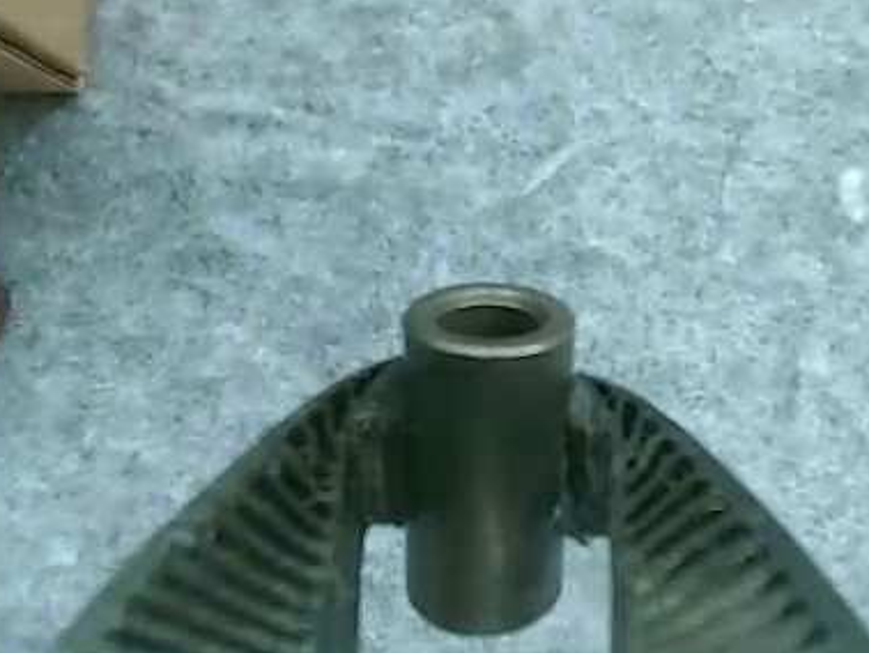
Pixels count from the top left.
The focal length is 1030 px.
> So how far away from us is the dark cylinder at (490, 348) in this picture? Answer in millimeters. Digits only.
100
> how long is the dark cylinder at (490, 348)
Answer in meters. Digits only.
0.037
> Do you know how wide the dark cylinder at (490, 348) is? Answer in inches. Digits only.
0.6
